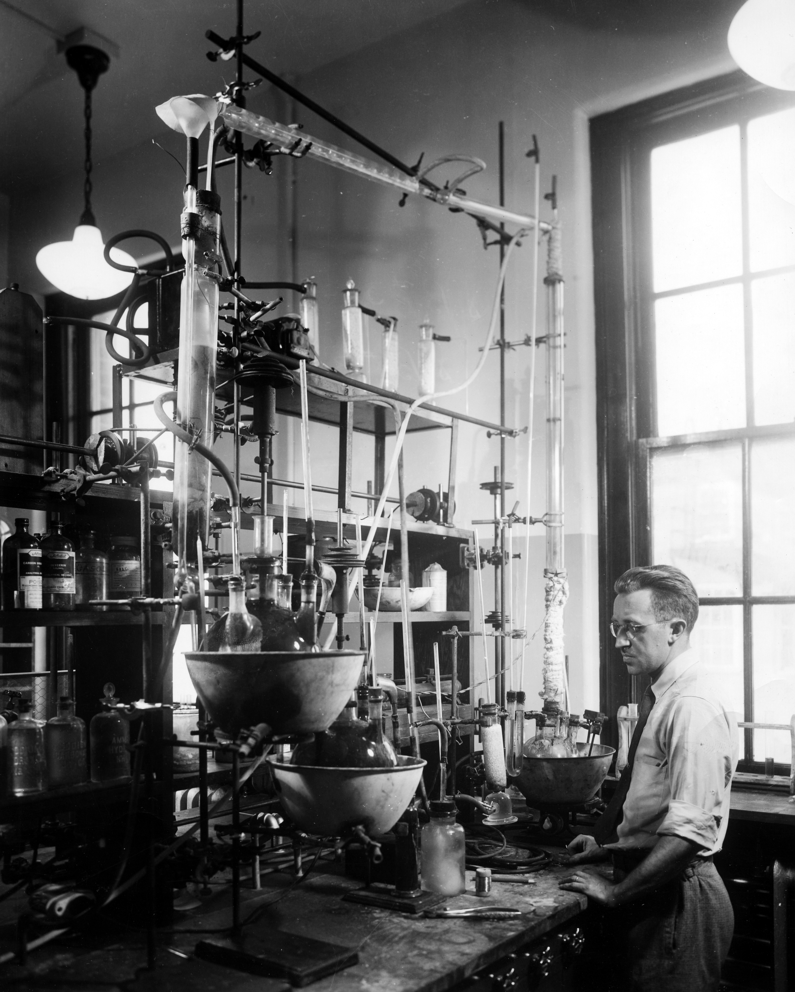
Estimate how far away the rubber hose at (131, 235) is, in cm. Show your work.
Opposite edges: (103, 250), (173, 256)
Physical span ≈ 15.9 cm
Span in the image = √((173 − 103)² + (256 − 250)²) = 70 px
Focal length ≈ 910 px
Depth = focal length × physical span / span in the image = 910 × 15.9 / 70 = 206.7 cm
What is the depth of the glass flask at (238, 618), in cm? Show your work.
Opposite edges: (233, 575), (233, 652)
Physical span ≈ 13.3 cm
Span in the image = 652 − 575 = 77 px
Depth = focal length × physical span / span in the image = 910 × 13.3 / 77 = 157.2 cm
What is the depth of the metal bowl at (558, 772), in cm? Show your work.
Opposite edges: (514, 780), (611, 763)
Physical span ≈ 26.7 cm
Span in the image = √((611 − 514)² + (780 − 763)²) = 98 px
Depth = focal length × physical span / span in the image = 910 × 26.7 / 98 = 247.9 cm
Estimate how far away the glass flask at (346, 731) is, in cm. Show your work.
Opposite edges: (289, 761), (396, 761)
Physical span ≈ 20.3 cm
Span in the image = 396 − 289 = 107 px
Depth = focal length × physical span / span in the image = 910 × 20.3 / 107 = 172.6 cm
